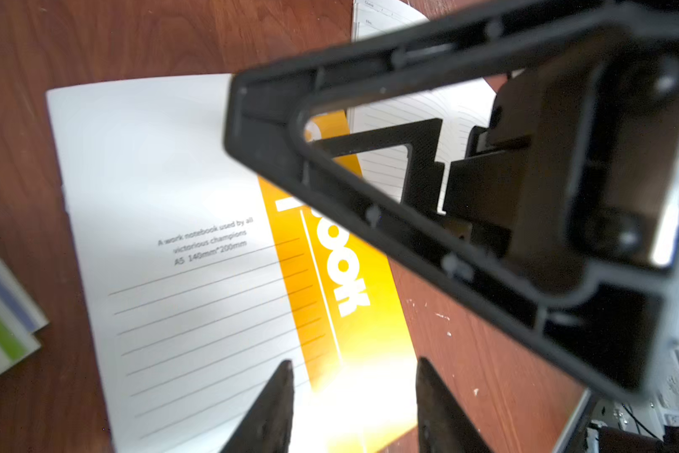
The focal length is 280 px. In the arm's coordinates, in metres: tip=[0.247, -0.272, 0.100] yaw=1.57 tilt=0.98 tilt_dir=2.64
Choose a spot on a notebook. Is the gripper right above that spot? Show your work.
Notebook: pixel (227, 283)
Spot straight below the gripper: (268, 348)
Error right in the image ≈ -0.028 m
Error up in the image ≈ 0.032 m
Image right, in the arm's axes = (cos(yaw), sin(yaw)) = (cos(1.57), sin(1.57)) = (0.001, 1.000)
Image up, in the arm's axes = (-sin(yaw), cos(yaw)) = (-1.000, 0.001)
Move = error right · image right + error up · image up = -0.028 · (0.001, 1.000) + 0.032 · (-1.000, 0.001) = (-0.032, -0.028) m
Target = tip + move = (0.247, -0.272) + (-0.032, -0.028) = (0.215, -0.300) m
Distance to move = √((-0.032)² + (-0.028)²) = 0.043 m
Lined up (within 0.02 m)? 0.043 ≥ 0.02, so no
